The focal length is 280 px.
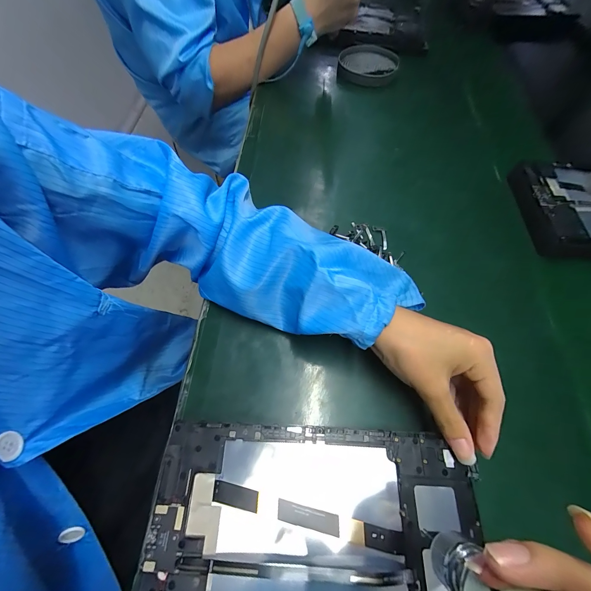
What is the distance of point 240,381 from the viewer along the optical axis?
27.9 centimetres

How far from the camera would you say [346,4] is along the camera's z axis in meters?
0.43

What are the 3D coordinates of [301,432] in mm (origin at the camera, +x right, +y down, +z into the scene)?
(4, 114, 234)

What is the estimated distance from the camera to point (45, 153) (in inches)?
7.48

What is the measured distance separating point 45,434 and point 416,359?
0.30 m

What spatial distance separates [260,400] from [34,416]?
0.18 meters

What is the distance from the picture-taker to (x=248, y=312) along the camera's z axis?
289 millimetres

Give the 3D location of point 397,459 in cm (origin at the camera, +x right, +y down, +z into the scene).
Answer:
(8.2, 13.3, 22.9)

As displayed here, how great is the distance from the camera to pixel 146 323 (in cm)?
30.1

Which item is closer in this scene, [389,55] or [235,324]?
[235,324]

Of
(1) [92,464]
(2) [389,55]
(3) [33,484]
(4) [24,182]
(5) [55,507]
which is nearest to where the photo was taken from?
(4) [24,182]

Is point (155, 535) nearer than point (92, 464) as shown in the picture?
Yes

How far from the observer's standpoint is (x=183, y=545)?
7.65 inches

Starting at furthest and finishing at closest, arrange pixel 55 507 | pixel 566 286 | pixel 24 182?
pixel 566 286 > pixel 55 507 > pixel 24 182

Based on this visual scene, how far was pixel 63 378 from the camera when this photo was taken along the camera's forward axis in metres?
0.22

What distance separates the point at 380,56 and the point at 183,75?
0.40 m

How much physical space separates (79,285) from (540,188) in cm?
55.2

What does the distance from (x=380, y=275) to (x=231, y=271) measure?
14.6 cm

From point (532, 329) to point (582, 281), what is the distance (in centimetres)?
10.2

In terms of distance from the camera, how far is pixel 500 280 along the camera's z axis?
13.80 inches

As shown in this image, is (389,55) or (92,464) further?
(389,55)

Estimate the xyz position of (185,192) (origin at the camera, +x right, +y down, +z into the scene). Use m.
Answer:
(-0.100, -0.092, 0.252)

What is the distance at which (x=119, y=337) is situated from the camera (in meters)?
0.27
